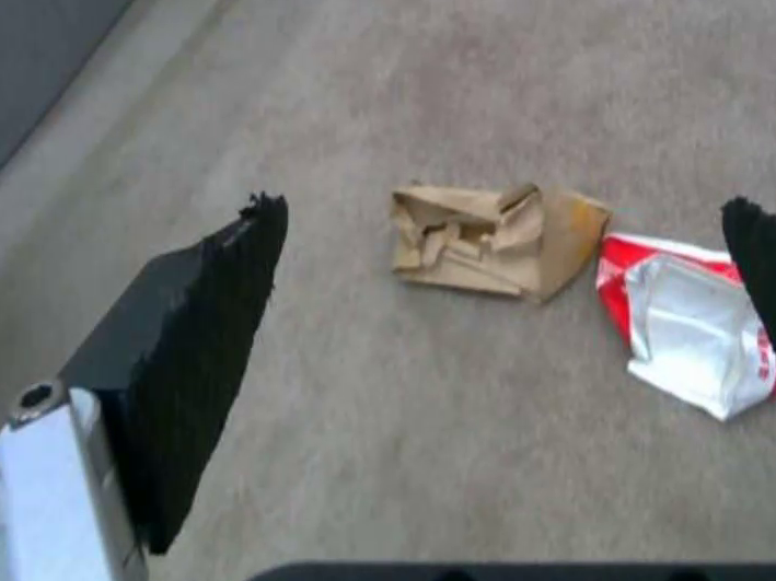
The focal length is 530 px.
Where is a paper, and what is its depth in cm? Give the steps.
Pixel: (522, 240)
Edge pixels: (392, 220), (592, 252)
Size in the image = √((592 - 392)² + (252 - 220)²) = 203 px
True size ≈ 16.5 cm
Depth = focal length × true size / size in the image = 530 × 16.5 / 203 = 43.1 cm
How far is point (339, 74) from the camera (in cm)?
65.4
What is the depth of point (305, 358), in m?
0.447
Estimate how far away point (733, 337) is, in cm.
34.7
